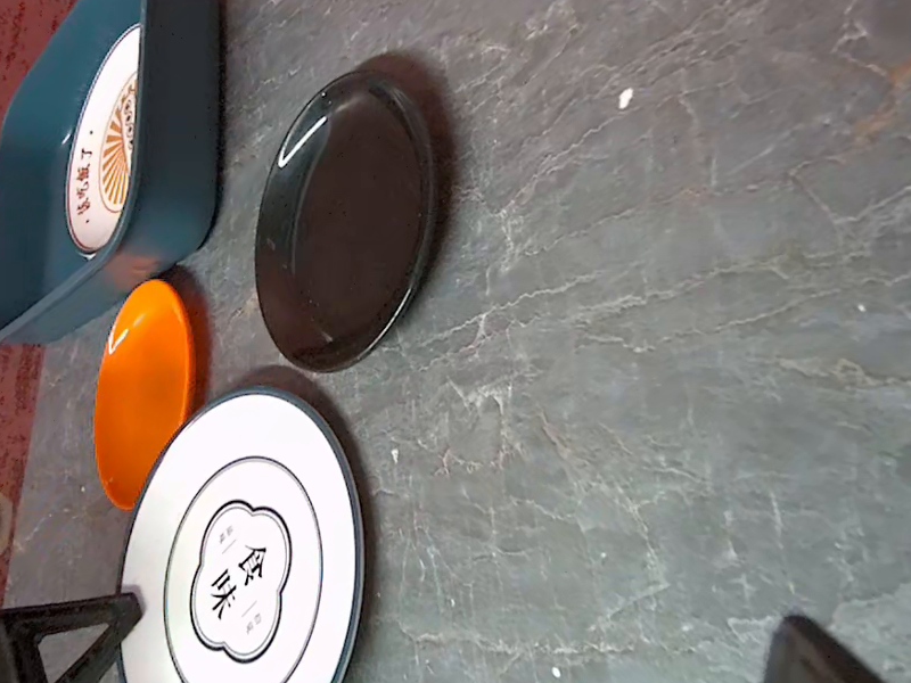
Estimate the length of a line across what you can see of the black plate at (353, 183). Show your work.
Real span ≈ 14.8 cm
Opposite edges: (314, 370), (380, 74)
Apparent span = √((380 − 314)² + (370 − 74)²) = 303 px
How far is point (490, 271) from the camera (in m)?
0.337
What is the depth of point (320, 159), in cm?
44.4
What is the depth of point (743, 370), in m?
0.247
